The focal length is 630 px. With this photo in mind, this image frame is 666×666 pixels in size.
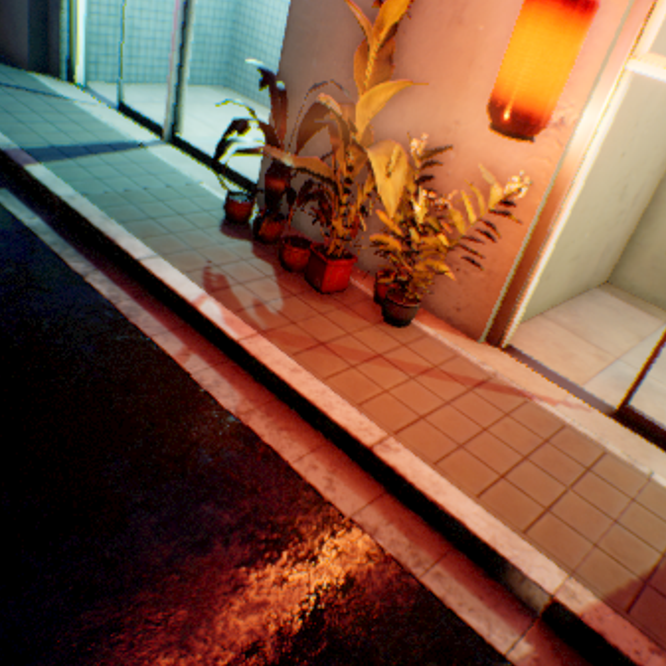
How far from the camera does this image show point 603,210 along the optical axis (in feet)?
20.8

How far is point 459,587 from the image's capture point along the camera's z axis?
360 centimetres

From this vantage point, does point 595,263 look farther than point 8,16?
No

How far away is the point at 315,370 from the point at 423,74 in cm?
273

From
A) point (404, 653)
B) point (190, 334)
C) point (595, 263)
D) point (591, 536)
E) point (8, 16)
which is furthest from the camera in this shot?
point (8, 16)

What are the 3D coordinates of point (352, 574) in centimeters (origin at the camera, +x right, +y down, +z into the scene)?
(11, 136, 352)

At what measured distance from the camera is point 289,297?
5.61 metres

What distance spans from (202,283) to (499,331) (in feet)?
8.67

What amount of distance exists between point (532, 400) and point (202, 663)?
3315 millimetres

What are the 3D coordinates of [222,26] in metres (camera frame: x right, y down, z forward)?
(-1.89, -5.21, 10.98)

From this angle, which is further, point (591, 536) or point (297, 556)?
point (591, 536)

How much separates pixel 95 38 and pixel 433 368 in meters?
7.72

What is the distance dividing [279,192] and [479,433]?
2.60 meters

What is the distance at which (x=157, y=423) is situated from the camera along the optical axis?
416 centimetres

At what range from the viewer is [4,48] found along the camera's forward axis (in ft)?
32.2

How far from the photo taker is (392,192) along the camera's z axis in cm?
514

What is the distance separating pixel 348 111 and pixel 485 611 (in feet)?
13.8

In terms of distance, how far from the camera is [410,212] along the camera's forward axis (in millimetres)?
5312

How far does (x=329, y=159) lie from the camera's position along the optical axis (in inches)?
251

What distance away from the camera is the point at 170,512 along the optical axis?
3574 mm

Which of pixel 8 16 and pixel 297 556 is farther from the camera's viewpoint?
pixel 8 16

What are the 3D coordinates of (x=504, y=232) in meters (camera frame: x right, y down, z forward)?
(1.42, -0.83, 5.30)

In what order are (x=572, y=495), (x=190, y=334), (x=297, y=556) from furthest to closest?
1. (x=190, y=334)
2. (x=572, y=495)
3. (x=297, y=556)
